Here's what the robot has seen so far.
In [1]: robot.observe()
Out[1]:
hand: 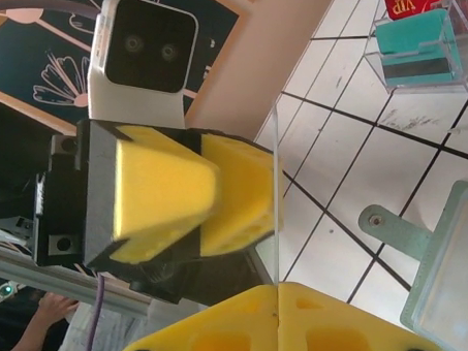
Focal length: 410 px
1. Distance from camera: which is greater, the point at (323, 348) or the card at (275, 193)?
The card at (275, 193).
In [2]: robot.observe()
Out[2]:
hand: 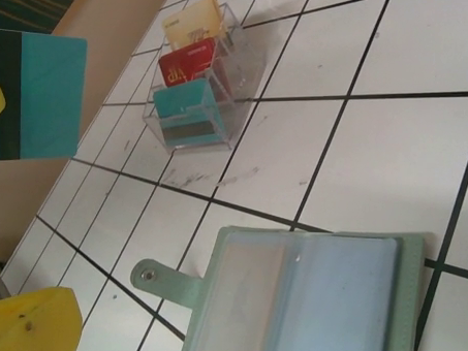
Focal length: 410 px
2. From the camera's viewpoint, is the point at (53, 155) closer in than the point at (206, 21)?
Yes.
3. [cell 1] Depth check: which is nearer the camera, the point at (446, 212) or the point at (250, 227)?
The point at (250, 227).
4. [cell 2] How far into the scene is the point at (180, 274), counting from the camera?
12.0 inches.
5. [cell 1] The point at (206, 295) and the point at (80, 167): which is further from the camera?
The point at (206, 295).
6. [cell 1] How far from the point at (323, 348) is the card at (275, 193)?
3.2 inches.
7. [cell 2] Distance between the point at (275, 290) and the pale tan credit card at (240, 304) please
1.1 inches.
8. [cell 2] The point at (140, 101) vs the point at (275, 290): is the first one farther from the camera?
Yes.
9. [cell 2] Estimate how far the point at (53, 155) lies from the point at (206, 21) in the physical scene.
7.6 inches.
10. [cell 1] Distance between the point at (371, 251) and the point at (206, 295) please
8.4 inches.
